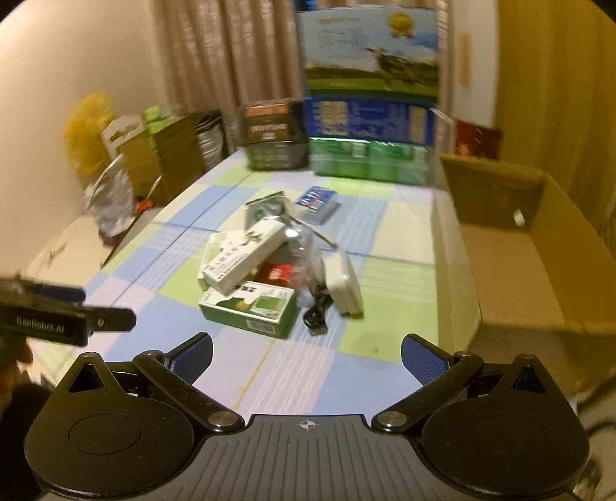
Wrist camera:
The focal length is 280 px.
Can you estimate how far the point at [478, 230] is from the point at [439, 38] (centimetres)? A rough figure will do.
36 cm
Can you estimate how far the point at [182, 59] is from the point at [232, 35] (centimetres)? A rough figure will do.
45 cm
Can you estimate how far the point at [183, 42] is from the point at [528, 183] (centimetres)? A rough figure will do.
199 cm
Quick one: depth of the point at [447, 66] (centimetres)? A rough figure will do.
101 cm
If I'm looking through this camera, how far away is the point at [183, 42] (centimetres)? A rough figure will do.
131 cm
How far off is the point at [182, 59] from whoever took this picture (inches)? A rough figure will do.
56 in
